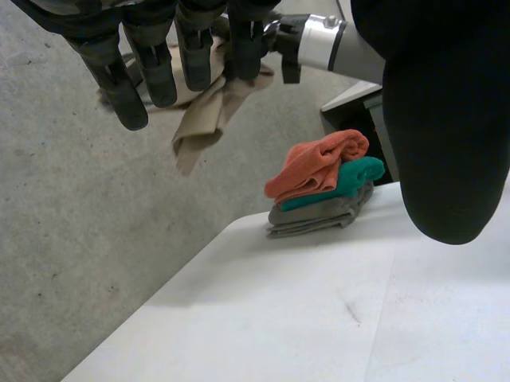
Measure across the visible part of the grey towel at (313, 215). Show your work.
Actual size ≈ 21.3 cm
Opposite edges: (271, 226), (365, 202)
Size in pixels = √((365 - 271)² + (226 - 202)²) = 97 px
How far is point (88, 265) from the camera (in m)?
0.642
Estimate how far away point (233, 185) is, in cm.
104.8
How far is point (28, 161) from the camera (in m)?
0.596
